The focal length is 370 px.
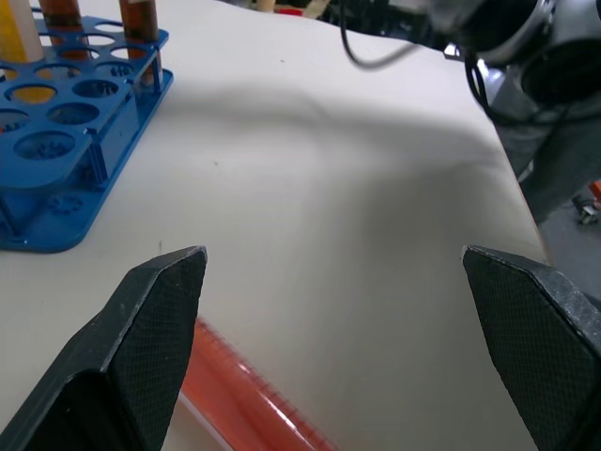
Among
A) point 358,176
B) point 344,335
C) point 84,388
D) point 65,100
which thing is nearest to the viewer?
point 84,388

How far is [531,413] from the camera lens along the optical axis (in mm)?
72

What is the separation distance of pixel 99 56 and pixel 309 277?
0.793 feet

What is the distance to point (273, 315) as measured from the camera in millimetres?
192

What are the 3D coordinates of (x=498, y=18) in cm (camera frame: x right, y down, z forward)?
(14.6, -15.6, 27.6)

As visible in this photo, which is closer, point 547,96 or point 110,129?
point 110,129

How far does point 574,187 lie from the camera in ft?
2.944

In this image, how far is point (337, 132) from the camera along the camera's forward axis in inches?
13.57

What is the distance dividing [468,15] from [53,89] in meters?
0.301

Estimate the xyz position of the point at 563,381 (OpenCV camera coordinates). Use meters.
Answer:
(0.044, 0.026, 0.063)

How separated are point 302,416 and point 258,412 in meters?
0.025

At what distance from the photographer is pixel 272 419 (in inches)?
5.50

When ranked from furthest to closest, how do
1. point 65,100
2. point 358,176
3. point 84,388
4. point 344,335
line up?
1. point 358,176
2. point 65,100
3. point 344,335
4. point 84,388

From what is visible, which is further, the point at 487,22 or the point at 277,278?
the point at 487,22

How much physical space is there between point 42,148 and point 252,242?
0.428 ft

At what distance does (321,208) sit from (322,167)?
0.050m

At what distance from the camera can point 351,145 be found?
0.333 metres

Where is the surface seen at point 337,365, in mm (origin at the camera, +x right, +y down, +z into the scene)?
(16, 65, 176)

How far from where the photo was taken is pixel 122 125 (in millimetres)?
263

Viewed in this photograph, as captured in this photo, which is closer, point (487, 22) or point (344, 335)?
point (344, 335)

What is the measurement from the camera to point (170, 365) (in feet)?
0.247

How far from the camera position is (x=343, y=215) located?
0.853 feet

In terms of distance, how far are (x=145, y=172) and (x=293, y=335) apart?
166mm
